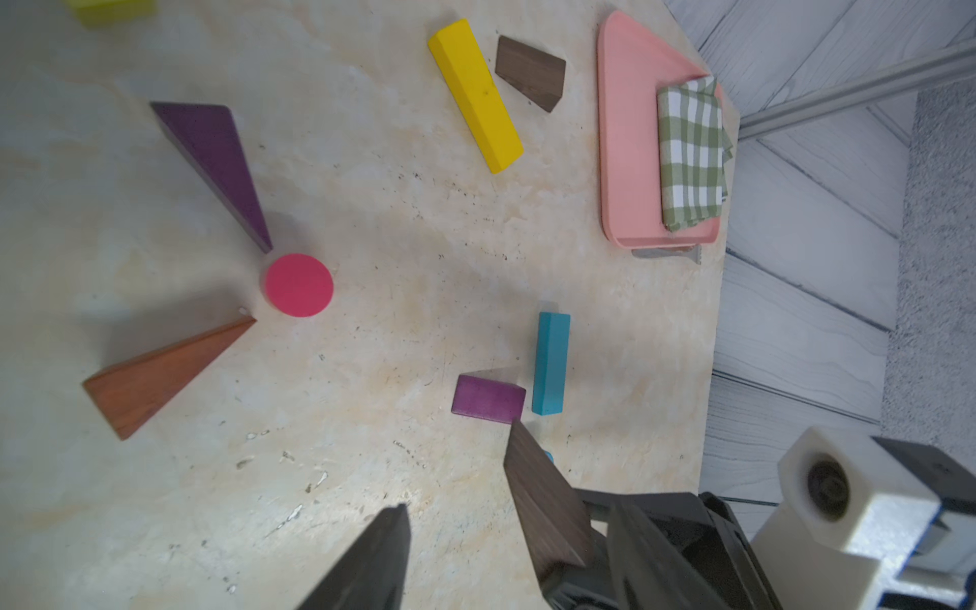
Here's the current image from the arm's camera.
**For the fingertips to meet the pink cylinder, what sideways, vertical and forward/back shift is required?**
Left 10.0 cm, up 2.7 cm and forward 9.8 cm

**For the fingertips to meet the purple wedge at [216, 164], what sideways, vertical and forward/back shift is required?**
Left 12.4 cm, up 7.9 cm and forward 10.0 cm

**For the fingertips to meet the reddish-brown wedge at [158, 375], what sideways, vertical and forward/back shift is required?**
Left 14.3 cm, up 0.6 cm and forward 5.6 cm

**left/right distance from the fingertips to the teal bar**
Right 4.8 cm

**How far does the TCP still need to travel forward to reach the level of the teal bar?**
20.7 cm

